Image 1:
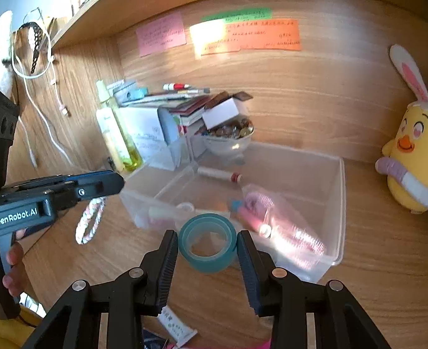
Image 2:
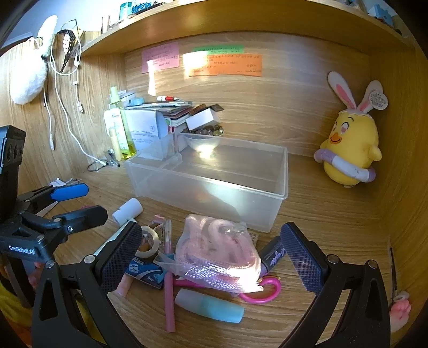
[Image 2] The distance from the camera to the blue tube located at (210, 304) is 0.129 meters.
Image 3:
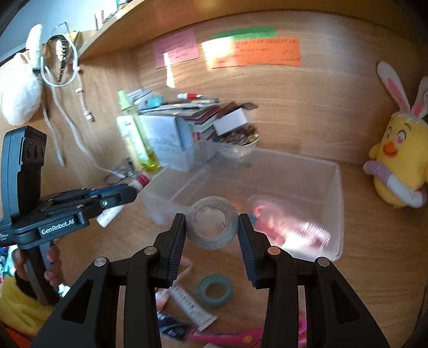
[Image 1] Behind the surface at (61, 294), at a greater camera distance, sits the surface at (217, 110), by 0.179 meters.
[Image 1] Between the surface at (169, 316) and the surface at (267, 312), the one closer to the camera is the surface at (267, 312).
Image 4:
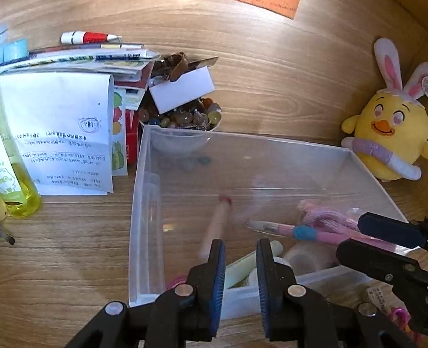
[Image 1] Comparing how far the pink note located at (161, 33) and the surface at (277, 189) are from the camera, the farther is the pink note located at (161, 33).
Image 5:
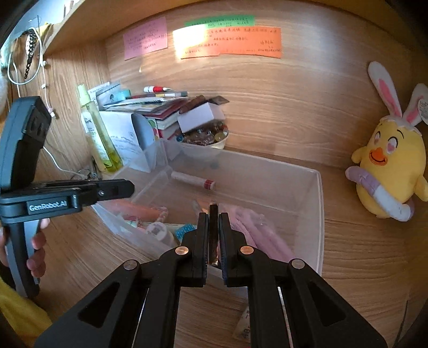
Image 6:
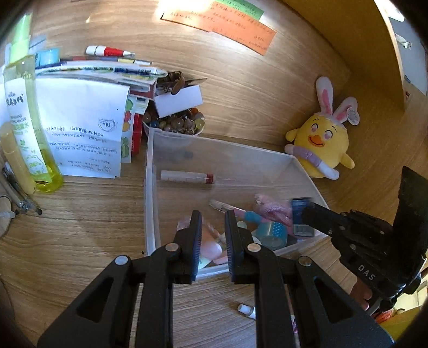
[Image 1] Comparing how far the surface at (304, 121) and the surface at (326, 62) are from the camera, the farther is the surface at (304, 121).
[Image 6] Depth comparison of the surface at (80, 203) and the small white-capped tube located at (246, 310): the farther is the surface at (80, 203).
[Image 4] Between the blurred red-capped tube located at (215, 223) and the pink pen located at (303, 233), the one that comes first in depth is the pink pen.
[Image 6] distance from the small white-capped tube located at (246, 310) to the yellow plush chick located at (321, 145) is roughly 0.379 meters
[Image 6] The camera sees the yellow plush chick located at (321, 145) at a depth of 0.343 meters.
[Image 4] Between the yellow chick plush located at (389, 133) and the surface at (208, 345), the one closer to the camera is the surface at (208, 345).
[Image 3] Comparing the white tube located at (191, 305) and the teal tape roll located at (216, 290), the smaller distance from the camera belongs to the white tube.
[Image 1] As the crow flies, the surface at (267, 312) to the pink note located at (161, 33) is 0.512 meters.
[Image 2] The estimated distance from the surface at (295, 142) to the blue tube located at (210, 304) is 0.433 meters.
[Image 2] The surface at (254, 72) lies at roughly 0.355 meters from the camera.
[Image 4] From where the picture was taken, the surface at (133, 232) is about 0.120 meters away.
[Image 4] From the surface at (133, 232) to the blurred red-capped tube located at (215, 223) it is 0.114 meters.
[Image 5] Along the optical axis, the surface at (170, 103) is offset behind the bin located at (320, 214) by 0.137 meters.
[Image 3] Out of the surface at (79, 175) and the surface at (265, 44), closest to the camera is the surface at (265, 44).
